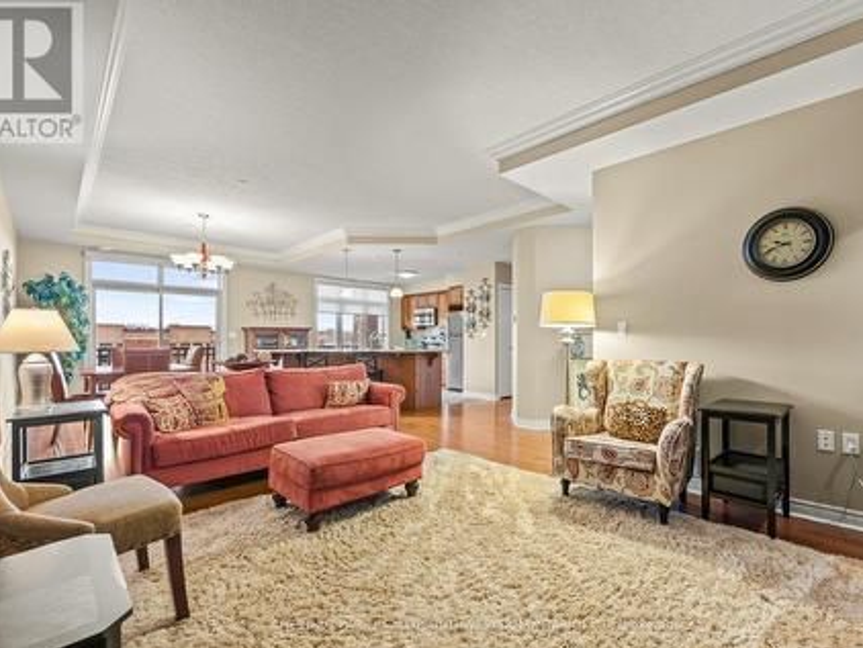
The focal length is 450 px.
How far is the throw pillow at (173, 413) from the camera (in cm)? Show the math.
Endpoints: (144, 400), (196, 425)
Actual size ≈ 40.8 cm
Size in pixels = √((196 − 144)² + (425 − 400)²) = 58 px
Depth = focal length × actual size ÷ size in pixels = 450 × 40.8 ÷ 58 = 316.6 cm
